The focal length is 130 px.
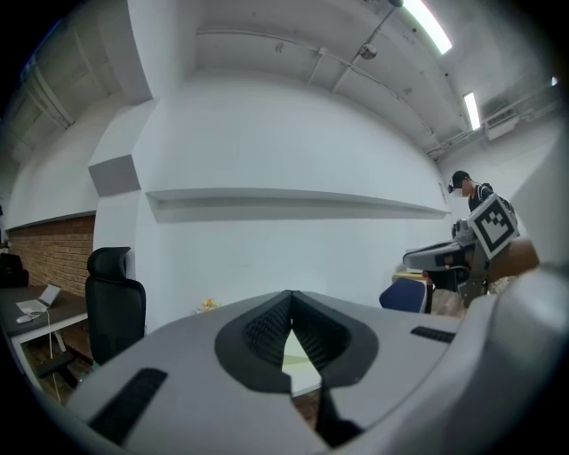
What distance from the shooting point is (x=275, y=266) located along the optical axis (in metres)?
0.838

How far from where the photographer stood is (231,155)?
710 millimetres

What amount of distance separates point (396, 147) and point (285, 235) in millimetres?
2062

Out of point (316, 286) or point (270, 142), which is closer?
point (270, 142)

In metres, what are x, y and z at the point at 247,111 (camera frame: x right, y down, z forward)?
(-0.299, -0.875, 0.803)

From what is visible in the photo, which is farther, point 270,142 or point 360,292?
point 360,292

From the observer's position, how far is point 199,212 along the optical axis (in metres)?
0.752

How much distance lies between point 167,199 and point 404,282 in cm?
169.7

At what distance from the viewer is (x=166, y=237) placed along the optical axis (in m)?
0.662

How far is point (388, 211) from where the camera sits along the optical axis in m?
1.312

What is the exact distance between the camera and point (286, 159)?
2.671 feet

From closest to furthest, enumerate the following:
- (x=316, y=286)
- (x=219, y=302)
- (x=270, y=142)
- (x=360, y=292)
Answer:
(x=219, y=302)
(x=270, y=142)
(x=316, y=286)
(x=360, y=292)

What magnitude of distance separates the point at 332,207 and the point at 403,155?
1.642m

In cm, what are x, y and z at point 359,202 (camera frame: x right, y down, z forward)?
(66.8, -23.2, 114.1)

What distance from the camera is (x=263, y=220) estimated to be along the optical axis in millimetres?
869

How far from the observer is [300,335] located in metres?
0.094

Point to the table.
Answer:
(300, 362)

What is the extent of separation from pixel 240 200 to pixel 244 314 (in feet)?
2.804
